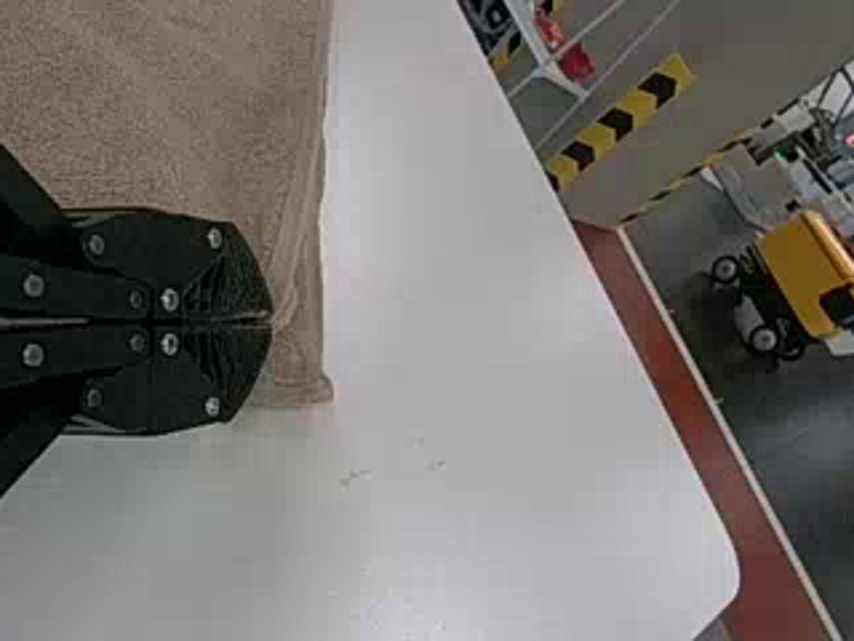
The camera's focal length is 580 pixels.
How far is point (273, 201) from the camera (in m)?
0.277
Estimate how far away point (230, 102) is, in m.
0.301
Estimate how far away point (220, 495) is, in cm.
20.4
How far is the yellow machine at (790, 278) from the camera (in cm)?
359.1
